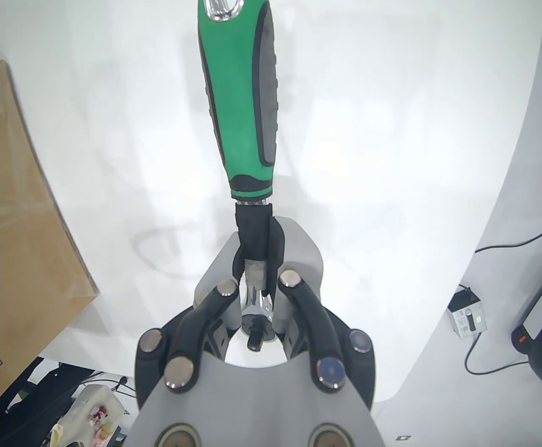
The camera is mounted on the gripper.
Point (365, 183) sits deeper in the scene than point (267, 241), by 1.6 inches.
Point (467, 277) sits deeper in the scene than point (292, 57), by 27.8 inches.
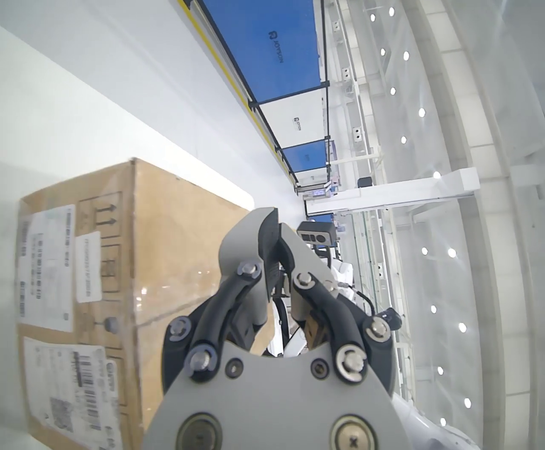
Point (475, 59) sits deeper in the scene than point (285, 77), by 41.4 inches.
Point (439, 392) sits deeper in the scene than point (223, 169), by 113.0 inches.
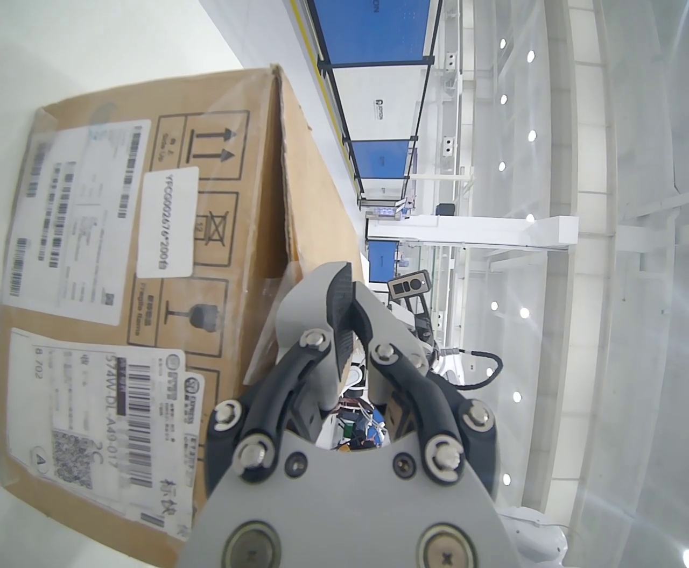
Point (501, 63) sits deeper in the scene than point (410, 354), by 200.2 inches.
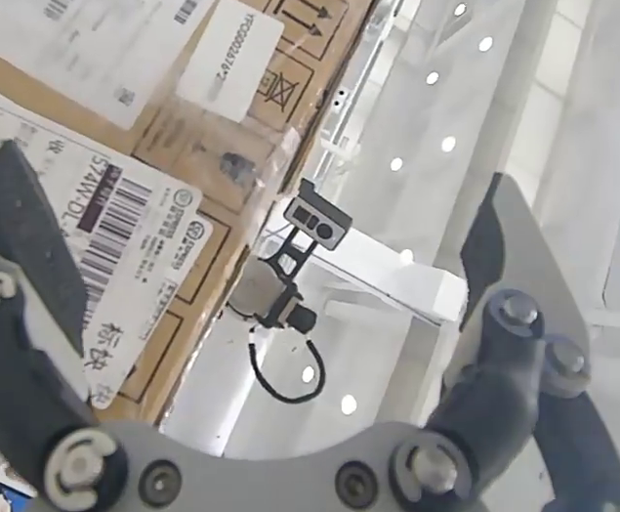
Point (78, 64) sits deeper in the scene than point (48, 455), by 3.6 inches.
